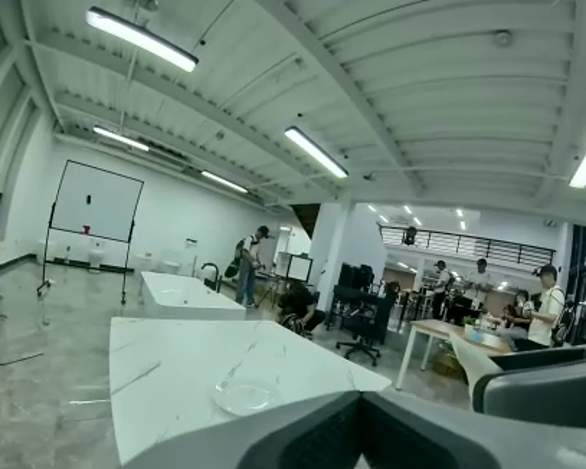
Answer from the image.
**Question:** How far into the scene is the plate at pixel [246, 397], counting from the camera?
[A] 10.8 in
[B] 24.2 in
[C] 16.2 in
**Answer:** [C]

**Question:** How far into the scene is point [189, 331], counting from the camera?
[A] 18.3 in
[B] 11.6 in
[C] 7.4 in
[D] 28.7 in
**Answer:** [D]

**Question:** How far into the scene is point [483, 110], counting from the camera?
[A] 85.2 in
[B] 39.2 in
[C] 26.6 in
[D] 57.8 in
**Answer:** [D]

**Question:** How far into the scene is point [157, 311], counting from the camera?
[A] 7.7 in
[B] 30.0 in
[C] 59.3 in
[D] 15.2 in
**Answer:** [C]

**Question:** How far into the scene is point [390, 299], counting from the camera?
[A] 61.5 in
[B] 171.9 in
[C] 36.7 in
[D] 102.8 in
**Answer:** [D]

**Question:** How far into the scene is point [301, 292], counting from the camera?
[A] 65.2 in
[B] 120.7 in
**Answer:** [B]

